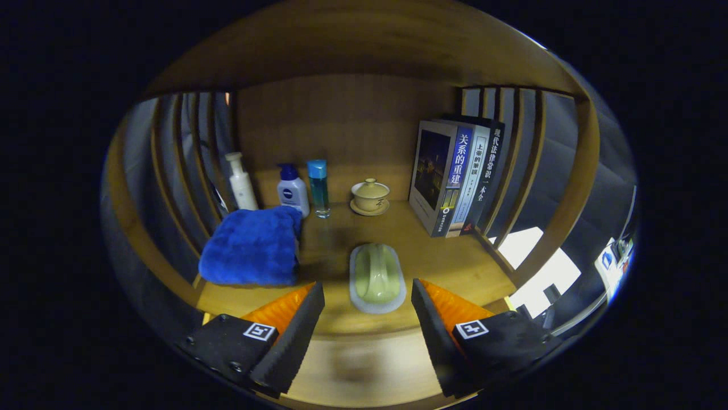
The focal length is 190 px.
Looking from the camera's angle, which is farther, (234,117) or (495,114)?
(234,117)

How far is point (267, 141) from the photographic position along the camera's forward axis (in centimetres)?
34.7

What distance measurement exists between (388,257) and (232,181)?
34.6 centimetres

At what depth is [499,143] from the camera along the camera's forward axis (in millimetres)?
249

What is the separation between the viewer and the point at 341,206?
45.4 centimetres

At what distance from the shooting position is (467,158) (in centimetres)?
26.7

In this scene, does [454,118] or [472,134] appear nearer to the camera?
[472,134]

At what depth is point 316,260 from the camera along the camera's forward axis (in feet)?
0.97

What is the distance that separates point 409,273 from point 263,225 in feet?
0.84

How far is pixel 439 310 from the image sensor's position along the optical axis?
0.301 feet

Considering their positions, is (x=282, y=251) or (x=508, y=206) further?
(x=508, y=206)

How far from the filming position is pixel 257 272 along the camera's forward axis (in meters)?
0.20

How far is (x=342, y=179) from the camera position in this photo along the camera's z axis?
0.44 m

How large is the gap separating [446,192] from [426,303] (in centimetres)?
24.7

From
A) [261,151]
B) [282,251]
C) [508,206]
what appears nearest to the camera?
[282,251]

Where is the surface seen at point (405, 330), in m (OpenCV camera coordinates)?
(0.046, 0.174, 0.192)

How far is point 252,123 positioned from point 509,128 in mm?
521

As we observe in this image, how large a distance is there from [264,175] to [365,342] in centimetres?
44.1

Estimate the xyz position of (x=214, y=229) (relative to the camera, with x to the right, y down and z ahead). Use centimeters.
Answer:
(-28.8, 3.5, 25.4)

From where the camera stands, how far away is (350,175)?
1.435ft

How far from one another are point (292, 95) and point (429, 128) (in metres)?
0.30

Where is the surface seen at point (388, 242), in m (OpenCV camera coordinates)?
(0.035, 0.064, 0.347)

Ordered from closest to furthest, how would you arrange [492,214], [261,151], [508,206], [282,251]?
[282,251]
[508,206]
[492,214]
[261,151]
